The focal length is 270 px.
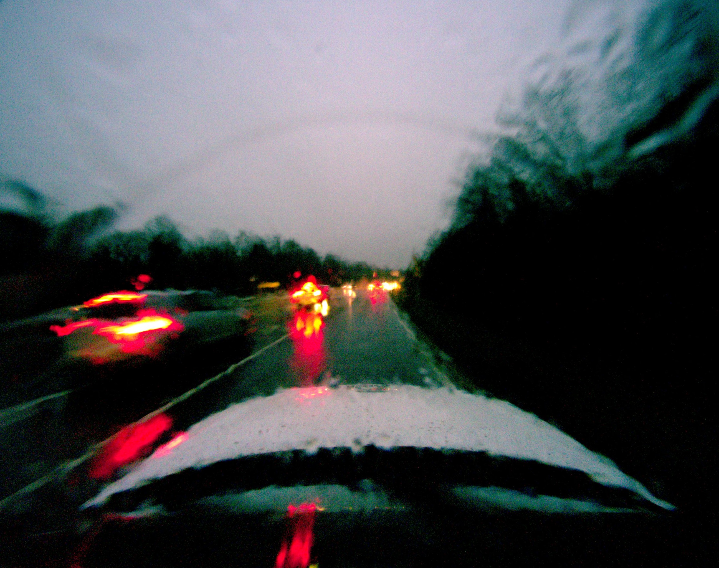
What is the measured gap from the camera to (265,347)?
21.4ft

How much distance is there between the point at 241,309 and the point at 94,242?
5388 centimetres

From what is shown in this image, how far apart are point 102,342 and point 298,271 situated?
56.7 meters

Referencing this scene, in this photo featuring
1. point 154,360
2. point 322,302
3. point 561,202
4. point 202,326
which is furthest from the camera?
point 322,302

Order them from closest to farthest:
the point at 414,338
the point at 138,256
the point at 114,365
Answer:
the point at 114,365
the point at 414,338
the point at 138,256

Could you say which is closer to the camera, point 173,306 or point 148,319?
point 148,319

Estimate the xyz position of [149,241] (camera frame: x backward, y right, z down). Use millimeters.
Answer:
(-45052, -36001, -6742)

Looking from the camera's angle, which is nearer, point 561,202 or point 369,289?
point 561,202

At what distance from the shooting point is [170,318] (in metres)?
4.78

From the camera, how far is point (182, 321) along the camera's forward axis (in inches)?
198

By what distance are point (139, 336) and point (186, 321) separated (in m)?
0.90

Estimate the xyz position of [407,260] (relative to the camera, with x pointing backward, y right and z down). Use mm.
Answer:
(-19690, 3141, -1614)

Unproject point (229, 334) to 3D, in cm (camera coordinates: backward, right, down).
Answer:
(-660, -331, 127)

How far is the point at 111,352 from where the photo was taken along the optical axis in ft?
13.2

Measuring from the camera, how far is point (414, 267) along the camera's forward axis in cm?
1953

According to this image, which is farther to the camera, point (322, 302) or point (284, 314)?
point (284, 314)

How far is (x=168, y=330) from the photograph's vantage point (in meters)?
4.65

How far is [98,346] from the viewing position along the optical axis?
13.3 feet

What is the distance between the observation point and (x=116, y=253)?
169ft

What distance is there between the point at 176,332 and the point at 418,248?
1646 cm

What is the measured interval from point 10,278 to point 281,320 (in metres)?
29.5

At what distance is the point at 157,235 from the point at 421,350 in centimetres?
5531

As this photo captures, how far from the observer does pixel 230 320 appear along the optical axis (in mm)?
6763
